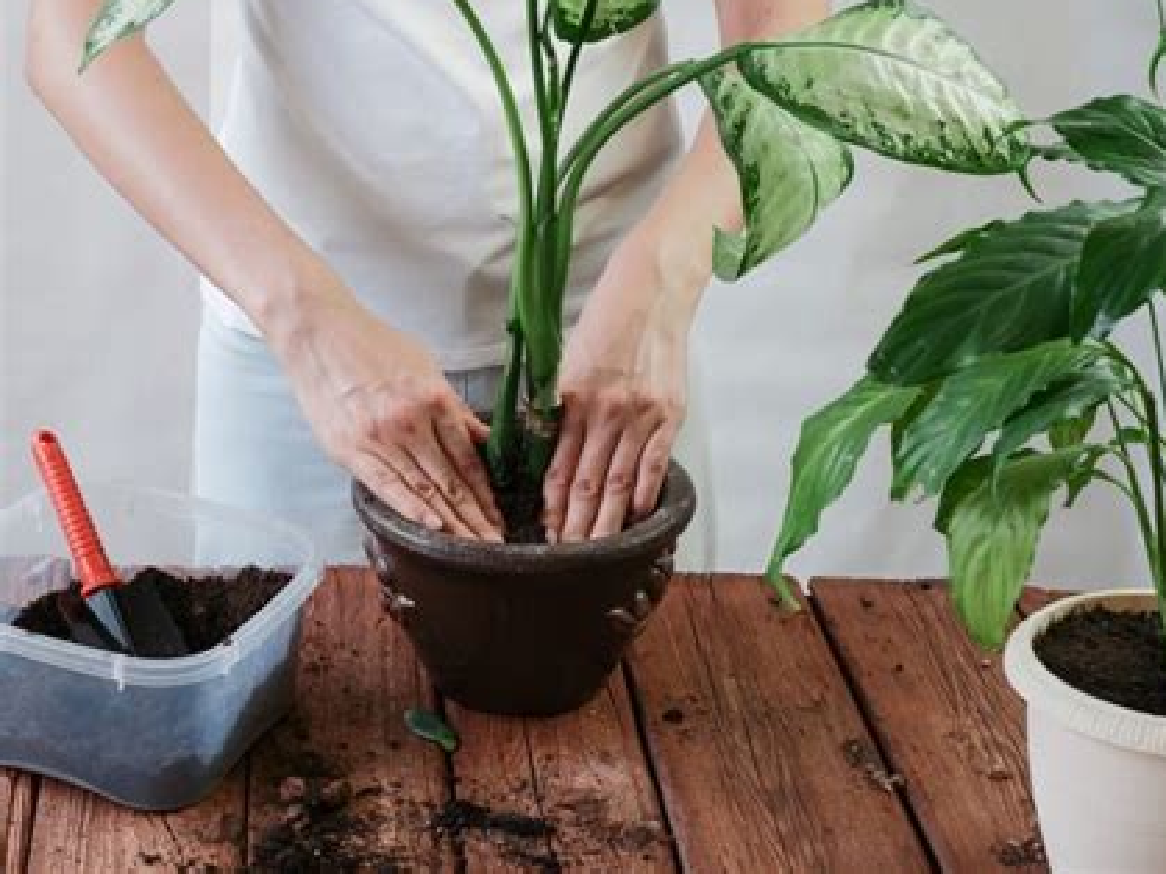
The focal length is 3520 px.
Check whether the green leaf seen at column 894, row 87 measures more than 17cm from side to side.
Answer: nope
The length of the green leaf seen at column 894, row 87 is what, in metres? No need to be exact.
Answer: Approximately 0.16m.
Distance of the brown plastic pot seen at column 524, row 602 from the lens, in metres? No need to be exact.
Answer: Depth: 2.10m.
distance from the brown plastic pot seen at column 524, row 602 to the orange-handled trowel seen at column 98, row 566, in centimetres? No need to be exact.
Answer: 25cm or so.
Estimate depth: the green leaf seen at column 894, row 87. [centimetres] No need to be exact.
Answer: The green leaf seen at column 894, row 87 sits about 190cm away.
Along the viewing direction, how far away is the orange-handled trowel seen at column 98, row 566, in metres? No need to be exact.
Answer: It's about 2.09m away.
